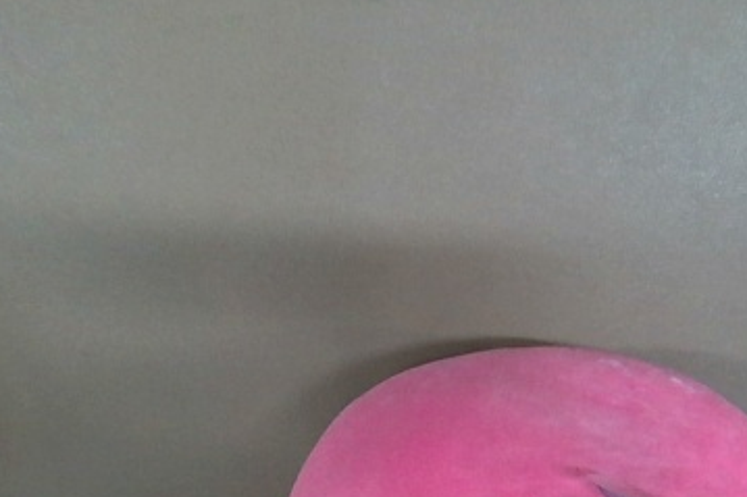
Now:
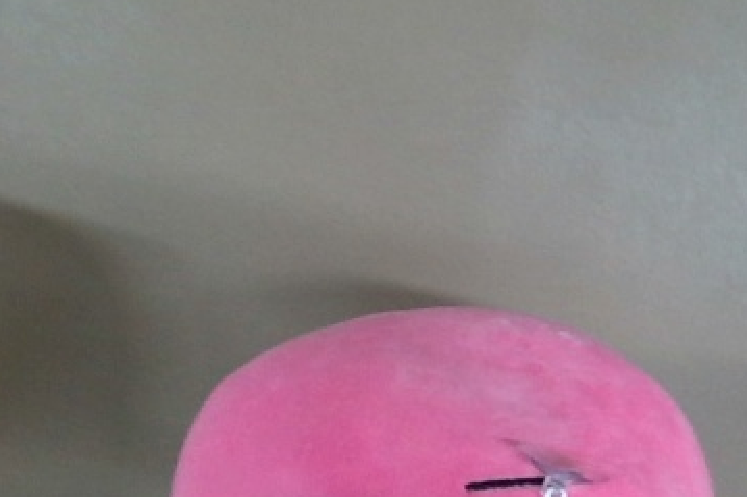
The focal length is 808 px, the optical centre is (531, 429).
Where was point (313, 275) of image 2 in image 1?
[125, 277]
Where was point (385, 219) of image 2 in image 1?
[205, 186]
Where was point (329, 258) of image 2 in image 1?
[142, 251]
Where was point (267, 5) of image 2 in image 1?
out of view
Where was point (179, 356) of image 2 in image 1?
out of view
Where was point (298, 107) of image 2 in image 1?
[57, 48]
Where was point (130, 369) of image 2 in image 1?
out of view
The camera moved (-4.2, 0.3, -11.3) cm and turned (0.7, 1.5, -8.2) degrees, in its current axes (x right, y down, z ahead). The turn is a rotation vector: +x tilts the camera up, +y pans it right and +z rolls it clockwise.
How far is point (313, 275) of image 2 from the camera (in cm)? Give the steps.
Match in image 1: (125, 277)
Lens distortion: small
With the camera's turn undone = (125, 277) rotated by (-0.7, -1.5, 8.2) degrees = (125, 227)
Parallax in x = 125 - 313 = -188 px
Pixels from centre = 125 - 531 = -406 px
Depth = (focal length * move right - pixels from centre * move ahead) / parallax = (808 * (-4.2) - (-406) * (-11.3)) / (-188) = (-3393.6 - 4587.8) / (-188) = -7981.4 / (-188) = 42.5 cm
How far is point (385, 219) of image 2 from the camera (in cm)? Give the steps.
Match in image 1: (205, 186)
Lens distortion: small
With the camera's turn undone = (205, 186) rotated by (-0.7, -1.5, 8.2) degrees = (219, 148)
Parallax in x = 219 - 385 = -166 px
Pixels from centre = 219 - 531 = -312 px
Depth = (focal length * move right - pixels from centre * move ahead) / parallax = (808 * (-4.2) - (-312) * (-11.3)) / (-166) = (-3393.6 - 3525.6) / (-166) = -6919.2 / (-166) = 41.7 cm
